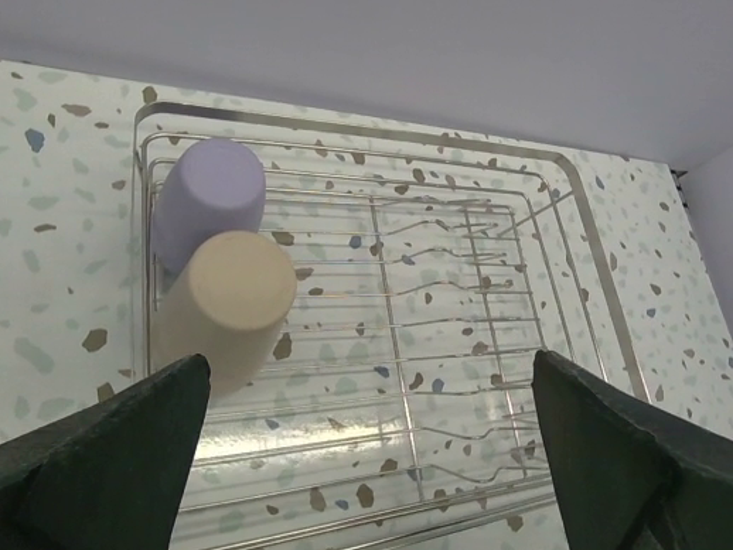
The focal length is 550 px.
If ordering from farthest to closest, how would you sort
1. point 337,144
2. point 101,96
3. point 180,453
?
point 337,144
point 101,96
point 180,453

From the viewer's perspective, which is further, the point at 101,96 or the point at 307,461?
the point at 101,96

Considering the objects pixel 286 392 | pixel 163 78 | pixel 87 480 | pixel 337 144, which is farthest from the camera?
pixel 337 144

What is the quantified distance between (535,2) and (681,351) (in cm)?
45.8

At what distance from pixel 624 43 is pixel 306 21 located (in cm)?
32.6

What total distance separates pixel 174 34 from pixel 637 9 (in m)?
0.425

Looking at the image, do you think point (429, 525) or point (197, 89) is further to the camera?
point (197, 89)

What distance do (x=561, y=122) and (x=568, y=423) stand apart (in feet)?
2.055

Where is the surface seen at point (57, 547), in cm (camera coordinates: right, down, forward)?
(-4.5, 4.0, 8.4)

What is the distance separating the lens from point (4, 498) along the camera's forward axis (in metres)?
0.073

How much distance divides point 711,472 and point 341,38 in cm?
50.1

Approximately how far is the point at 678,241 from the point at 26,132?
2.532 ft

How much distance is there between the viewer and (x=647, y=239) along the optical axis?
720mm

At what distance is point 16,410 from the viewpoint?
0.381m

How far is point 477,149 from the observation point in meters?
0.650

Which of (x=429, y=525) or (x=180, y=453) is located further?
(x=429, y=525)

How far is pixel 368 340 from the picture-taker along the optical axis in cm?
50.3

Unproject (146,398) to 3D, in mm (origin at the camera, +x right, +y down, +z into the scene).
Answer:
(-44, 25, 113)

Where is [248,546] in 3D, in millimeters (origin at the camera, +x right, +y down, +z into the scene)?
(-85, 196, 404)

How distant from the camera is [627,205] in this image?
72.9cm

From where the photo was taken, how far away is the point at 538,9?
1.618ft

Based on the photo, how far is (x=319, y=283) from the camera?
50.5 centimetres

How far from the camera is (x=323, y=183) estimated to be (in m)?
0.547
